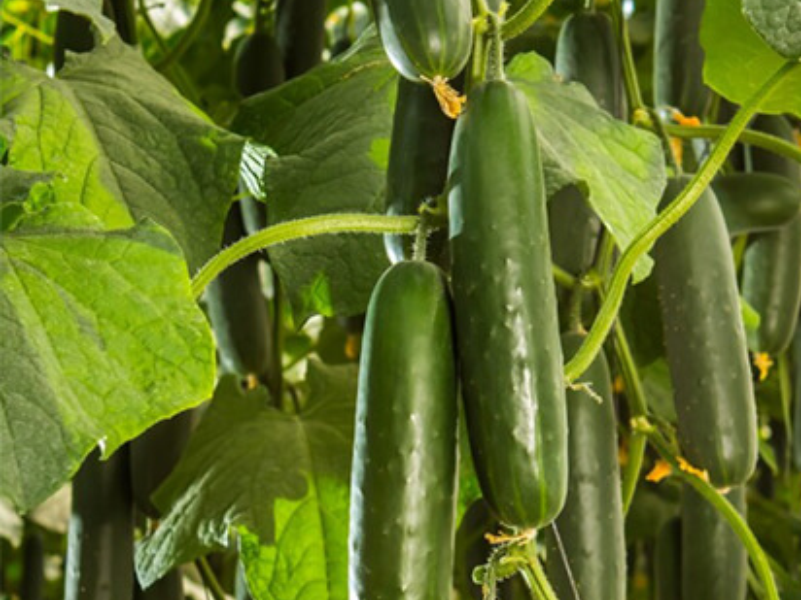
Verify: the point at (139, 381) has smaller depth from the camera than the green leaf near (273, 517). yes
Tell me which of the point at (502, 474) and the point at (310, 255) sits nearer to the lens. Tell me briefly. The point at (502, 474), I think.
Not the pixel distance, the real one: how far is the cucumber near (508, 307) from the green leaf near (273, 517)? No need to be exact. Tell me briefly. Straight line: 30 cm.
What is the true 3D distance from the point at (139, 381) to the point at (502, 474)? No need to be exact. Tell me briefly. About 14 cm apart.
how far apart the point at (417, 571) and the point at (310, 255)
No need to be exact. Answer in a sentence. That's roughly 23 cm.
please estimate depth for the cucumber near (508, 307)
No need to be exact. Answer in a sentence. Its depth is about 89 cm.
